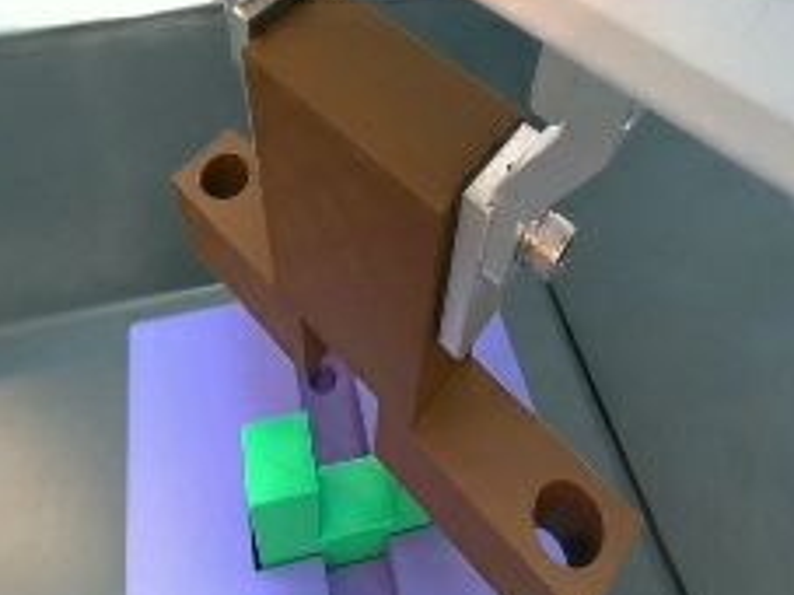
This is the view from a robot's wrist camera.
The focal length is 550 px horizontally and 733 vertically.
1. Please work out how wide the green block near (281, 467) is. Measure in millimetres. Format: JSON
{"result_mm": 29}
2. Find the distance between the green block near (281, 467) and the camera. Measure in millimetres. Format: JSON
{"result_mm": 236}
